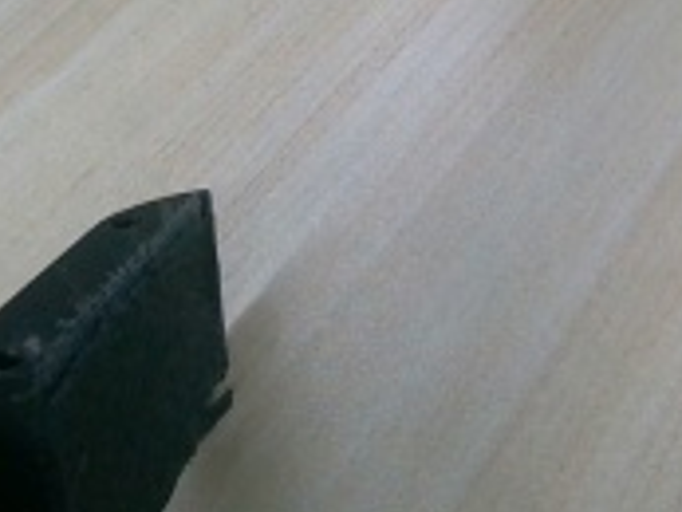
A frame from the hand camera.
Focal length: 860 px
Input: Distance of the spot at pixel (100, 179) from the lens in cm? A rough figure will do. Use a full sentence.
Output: Along the camera's viewing axis, the spot at pixel (100, 179) is 12 centimetres out.
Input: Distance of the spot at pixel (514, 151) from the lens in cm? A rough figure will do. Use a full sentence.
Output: Along the camera's viewing axis, the spot at pixel (514, 151) is 11 centimetres out.
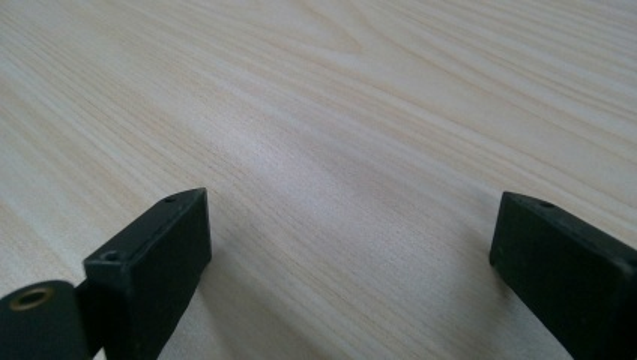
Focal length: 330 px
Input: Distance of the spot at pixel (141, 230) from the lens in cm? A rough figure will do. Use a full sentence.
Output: Along the camera's viewing axis, the spot at pixel (141, 230) is 6 centimetres out.
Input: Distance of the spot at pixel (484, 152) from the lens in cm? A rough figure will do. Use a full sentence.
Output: Along the camera's viewing axis, the spot at pixel (484, 152) is 12 centimetres out.
